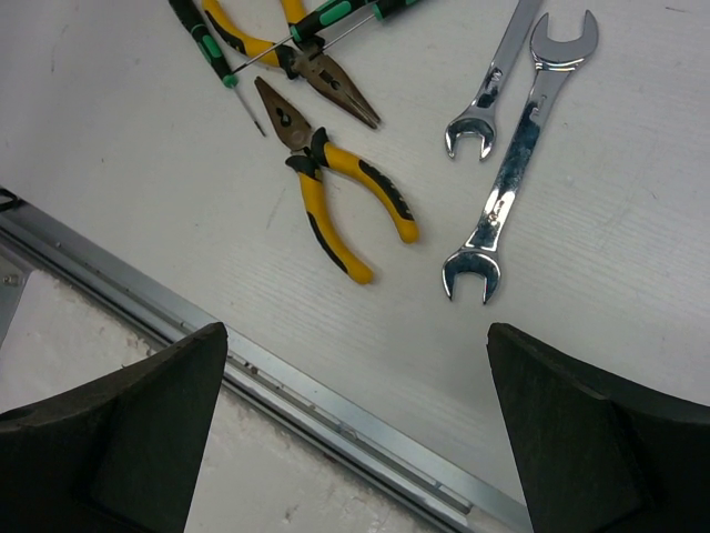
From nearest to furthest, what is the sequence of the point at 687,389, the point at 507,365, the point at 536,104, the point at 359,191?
the point at 507,365 → the point at 687,389 → the point at 536,104 → the point at 359,191

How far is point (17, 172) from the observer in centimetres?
38.3

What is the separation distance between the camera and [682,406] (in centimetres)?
7.8

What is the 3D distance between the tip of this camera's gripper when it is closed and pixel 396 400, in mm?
125

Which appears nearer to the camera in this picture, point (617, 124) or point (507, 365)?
point (507, 365)

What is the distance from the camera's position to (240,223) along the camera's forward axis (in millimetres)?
303

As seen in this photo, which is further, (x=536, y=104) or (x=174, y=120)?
(x=174, y=120)

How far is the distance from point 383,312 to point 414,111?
0.124m

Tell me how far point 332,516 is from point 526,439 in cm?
18.6

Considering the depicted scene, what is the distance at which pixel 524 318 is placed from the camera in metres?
0.238

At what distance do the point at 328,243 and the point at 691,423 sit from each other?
21.7cm

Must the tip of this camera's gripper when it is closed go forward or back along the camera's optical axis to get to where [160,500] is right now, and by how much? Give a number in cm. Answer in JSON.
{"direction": "back", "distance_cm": 4.7}

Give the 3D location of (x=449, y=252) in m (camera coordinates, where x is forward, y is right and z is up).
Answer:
(0.254, 0.052, 0.010)

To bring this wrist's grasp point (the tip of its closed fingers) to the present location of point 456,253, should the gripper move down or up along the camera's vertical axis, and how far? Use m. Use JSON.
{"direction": "up", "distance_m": 0.032}

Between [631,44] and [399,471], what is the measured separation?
27.1 cm

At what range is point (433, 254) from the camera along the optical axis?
0.257 m

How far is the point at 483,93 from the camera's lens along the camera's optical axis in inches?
9.96

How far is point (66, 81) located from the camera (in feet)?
1.213

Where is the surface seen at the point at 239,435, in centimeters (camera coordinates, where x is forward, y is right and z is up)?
(28.4, -8.0, -10.9)

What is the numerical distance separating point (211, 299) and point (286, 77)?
6.37 inches

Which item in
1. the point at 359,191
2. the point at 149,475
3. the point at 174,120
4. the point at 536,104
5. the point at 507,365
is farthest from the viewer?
the point at 174,120

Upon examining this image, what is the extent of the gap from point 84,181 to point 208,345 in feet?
0.987

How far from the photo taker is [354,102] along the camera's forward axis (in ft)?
0.890

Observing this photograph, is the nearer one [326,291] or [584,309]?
[584,309]

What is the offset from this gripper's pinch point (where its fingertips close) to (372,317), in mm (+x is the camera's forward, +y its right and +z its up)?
(118, 9, -6)

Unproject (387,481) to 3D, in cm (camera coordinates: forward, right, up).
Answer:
(25.9, 1.6, -12.6)

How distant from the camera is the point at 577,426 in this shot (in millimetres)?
88
